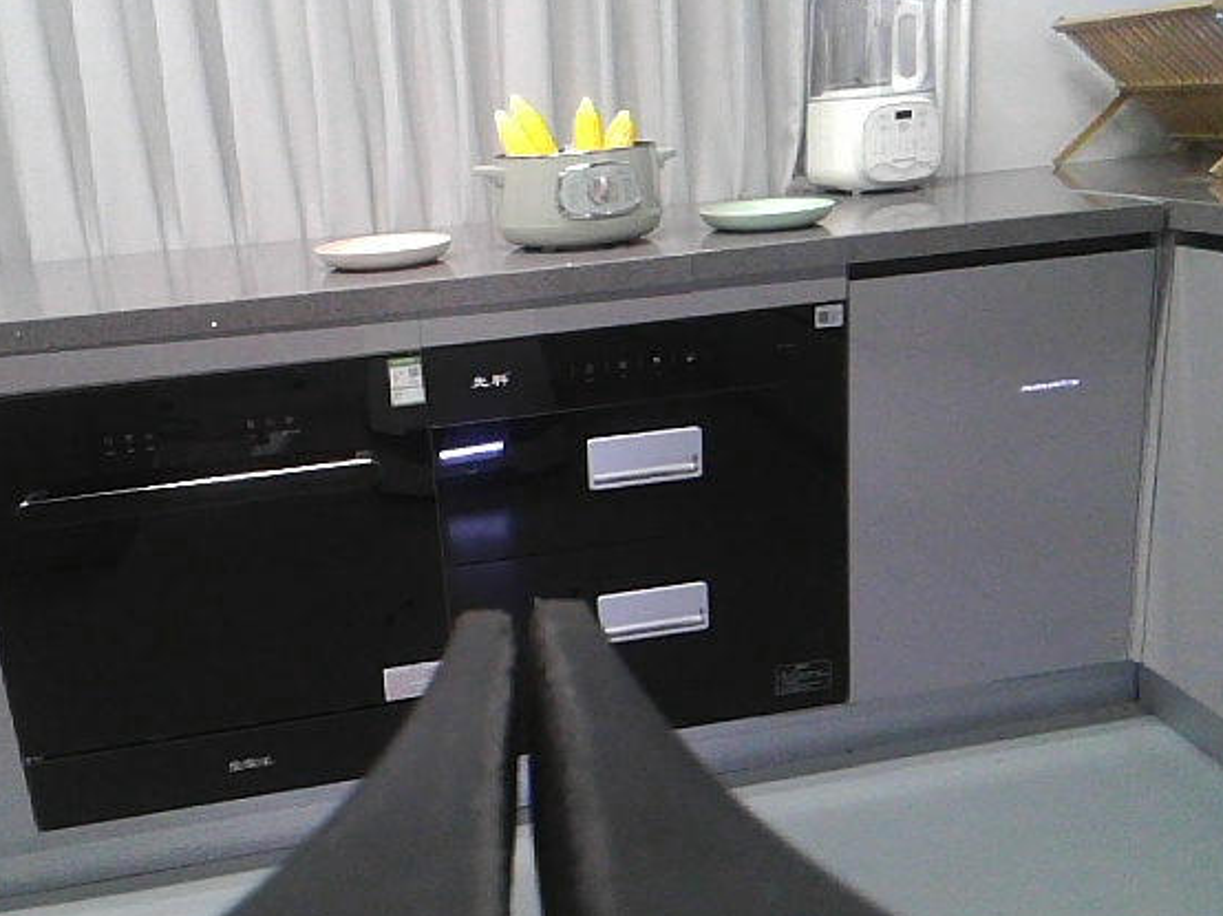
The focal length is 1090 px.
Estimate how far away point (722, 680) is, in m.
1.628
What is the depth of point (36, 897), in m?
1.541
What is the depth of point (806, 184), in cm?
205.1
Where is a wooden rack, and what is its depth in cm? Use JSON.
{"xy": [1175, 58], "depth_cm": 187.1}
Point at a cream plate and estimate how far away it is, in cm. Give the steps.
Position in the image: (387, 250)
Edges: (324, 258), (449, 244)
Size in pixels = sqrt((449 - 324)**2 + (258 - 244)**2) = 126 px
Actual size ~ 17.3 cm
Distance = focal length * actual size / size in pixels = 1090 * 17.3 / 126 = 149.7 cm
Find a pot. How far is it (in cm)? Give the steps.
Position in the image: (572, 197)
Edges: (499, 207), (657, 190)
Size in pixels = sqrt((657 - 499)**2 + (207 - 190)**2) = 159 px
Actual size ~ 22.3 cm
Distance = focal length * actual size / size in pixels = 1090 * 22.3 / 159 = 152.9 cm
